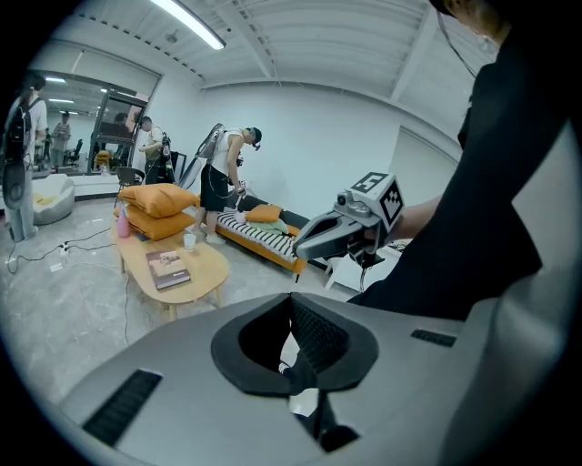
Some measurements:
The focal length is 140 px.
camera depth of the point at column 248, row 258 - 5.5 ft.
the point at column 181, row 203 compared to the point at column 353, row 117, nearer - The point at column 181, row 203.
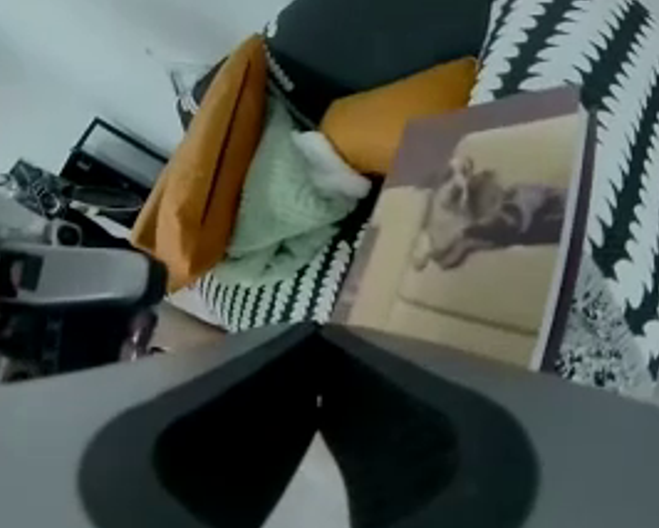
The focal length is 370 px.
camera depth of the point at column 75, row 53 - 4.7 ft.
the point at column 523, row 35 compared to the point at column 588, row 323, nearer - The point at column 588, row 323.
